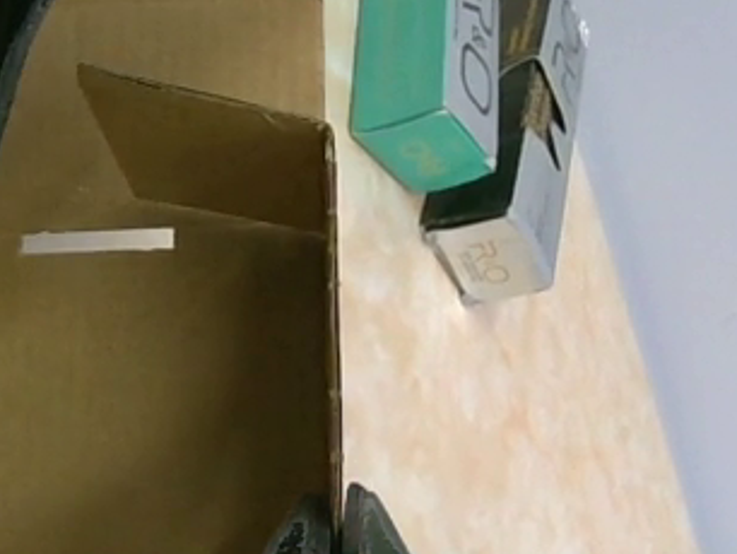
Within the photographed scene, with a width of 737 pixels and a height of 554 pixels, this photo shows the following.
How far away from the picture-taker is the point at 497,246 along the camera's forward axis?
0.394 m

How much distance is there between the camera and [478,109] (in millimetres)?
368

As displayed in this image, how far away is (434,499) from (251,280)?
209 millimetres

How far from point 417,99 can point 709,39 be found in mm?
293

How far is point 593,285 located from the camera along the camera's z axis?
0.591 metres

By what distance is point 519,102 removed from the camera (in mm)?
430

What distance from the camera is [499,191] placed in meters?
0.392

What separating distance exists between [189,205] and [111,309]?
0.084 ft

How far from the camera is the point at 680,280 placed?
0.639m

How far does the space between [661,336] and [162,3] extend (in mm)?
535

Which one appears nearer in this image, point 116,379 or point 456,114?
point 116,379

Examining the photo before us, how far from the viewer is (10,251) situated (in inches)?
7.28

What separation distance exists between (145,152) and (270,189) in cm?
2.4

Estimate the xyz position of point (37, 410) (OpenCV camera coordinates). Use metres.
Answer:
(-0.062, 0.025, 0.175)

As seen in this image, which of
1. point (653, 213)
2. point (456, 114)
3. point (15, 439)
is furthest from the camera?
point (653, 213)

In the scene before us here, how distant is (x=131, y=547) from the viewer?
0.547 ft

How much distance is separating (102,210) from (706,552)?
669mm

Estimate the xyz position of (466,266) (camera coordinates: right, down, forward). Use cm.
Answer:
(4.1, -0.4, 40.6)

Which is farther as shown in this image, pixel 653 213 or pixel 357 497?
pixel 653 213

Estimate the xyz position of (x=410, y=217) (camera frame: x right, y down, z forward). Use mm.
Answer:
(17, -23, 394)

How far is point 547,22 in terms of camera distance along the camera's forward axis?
466mm

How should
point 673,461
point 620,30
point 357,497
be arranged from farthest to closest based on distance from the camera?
1. point 673,461
2. point 620,30
3. point 357,497

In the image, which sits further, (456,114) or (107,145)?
(456,114)
